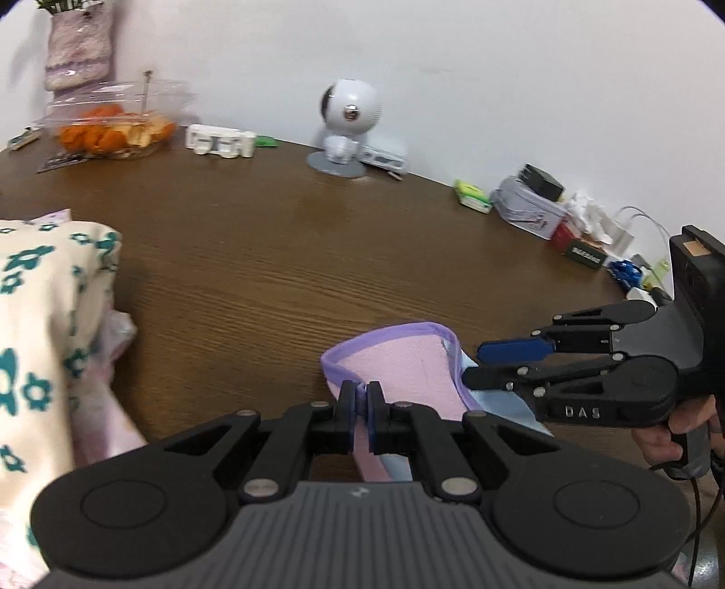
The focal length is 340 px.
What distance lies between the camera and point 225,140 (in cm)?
37.7

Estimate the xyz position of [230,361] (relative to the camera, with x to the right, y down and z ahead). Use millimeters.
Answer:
(-81, 36, 200)

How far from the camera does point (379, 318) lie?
10.35 inches

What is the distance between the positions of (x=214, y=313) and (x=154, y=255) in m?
0.084

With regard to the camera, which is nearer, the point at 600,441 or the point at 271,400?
the point at 271,400

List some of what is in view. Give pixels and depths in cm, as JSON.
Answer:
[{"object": "brown wooden table", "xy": [281, 254], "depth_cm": 28.4}, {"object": "pink garment", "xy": [399, 363], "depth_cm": 22.1}]

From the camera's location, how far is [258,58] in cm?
39.6

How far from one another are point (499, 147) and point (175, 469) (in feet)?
1.906

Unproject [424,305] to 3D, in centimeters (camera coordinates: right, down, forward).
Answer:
(5.5, 0.0, 28.9)

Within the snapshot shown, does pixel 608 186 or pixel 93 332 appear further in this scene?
pixel 608 186

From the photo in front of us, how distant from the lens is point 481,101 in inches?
17.00

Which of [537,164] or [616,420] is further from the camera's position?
[537,164]

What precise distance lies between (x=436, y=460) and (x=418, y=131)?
519 millimetres

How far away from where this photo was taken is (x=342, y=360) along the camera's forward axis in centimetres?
21.5

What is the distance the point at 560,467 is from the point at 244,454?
7.6 centimetres

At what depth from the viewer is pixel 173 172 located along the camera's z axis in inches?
13.24

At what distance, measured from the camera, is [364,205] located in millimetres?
388

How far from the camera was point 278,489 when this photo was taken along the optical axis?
61 mm
